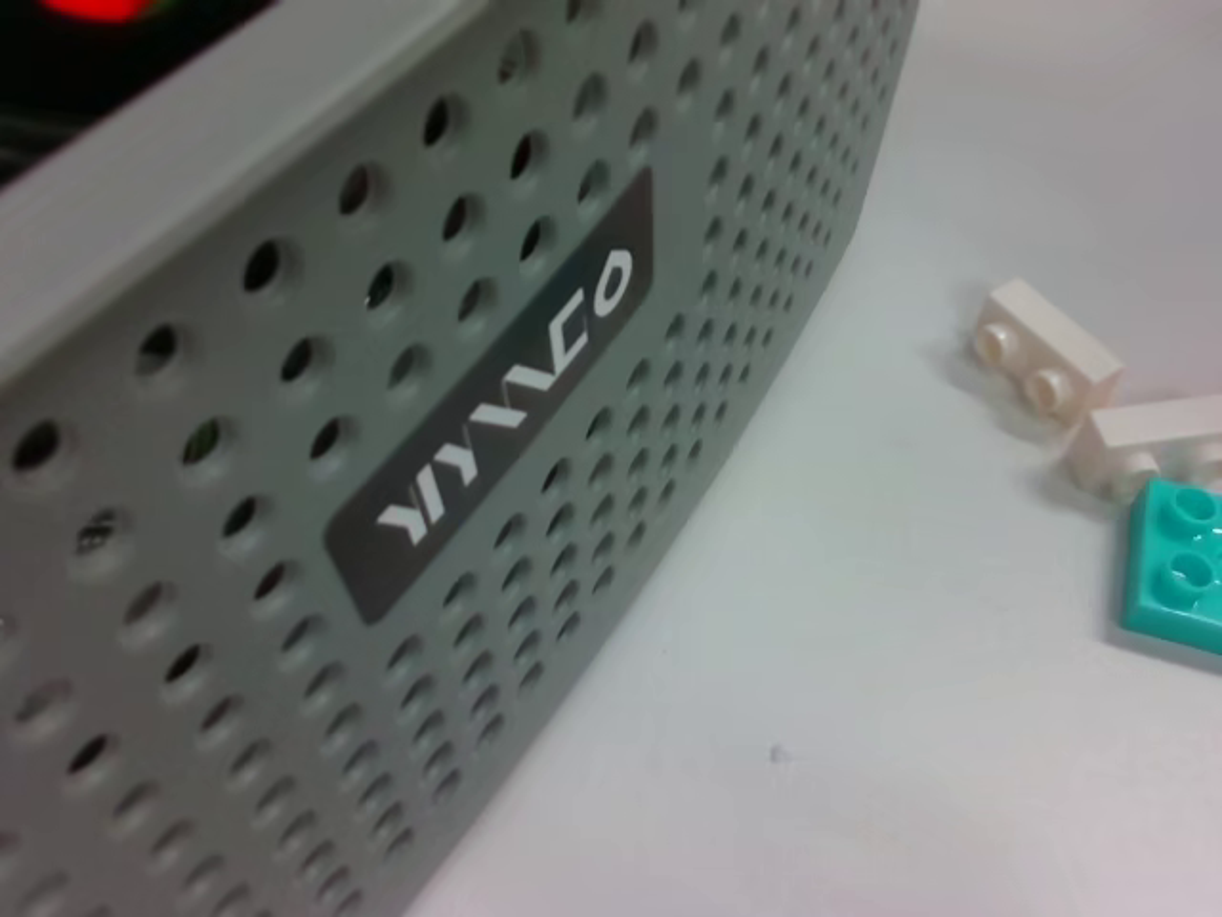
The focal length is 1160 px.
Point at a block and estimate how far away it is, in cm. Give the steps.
Position in the image: (1066, 373)
Endpoints: (987, 302), (1100, 405)
Span in pixels = √((1100 - 987)² + (405 - 302)²) = 153 px
True span ≈ 3.3 cm
Distance = focal length · true span / span in pixels = 1160 · 3.3 / 153 = 25.0 cm
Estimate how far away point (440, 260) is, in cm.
10.4
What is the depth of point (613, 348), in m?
0.147
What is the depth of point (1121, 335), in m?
0.270
